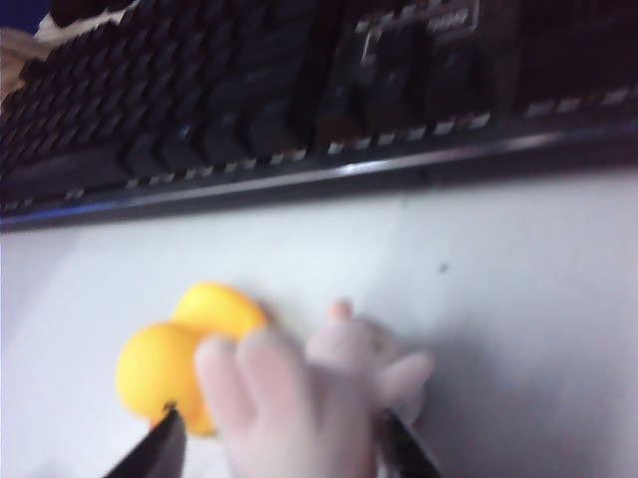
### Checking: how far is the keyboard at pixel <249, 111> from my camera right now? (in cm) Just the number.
17.3

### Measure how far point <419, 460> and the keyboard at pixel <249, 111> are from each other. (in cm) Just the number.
13.6

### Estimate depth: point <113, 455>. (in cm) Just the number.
17.3

